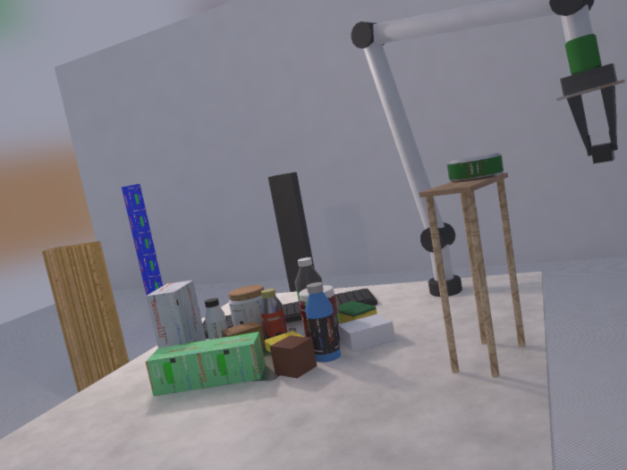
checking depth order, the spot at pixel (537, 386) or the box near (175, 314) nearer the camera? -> The spot at pixel (537, 386)
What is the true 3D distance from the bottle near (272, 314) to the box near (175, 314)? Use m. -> 0.198 meters
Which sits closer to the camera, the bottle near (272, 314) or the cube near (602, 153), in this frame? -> The cube
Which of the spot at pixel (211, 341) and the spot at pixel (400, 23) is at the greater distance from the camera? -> The spot at pixel (400, 23)
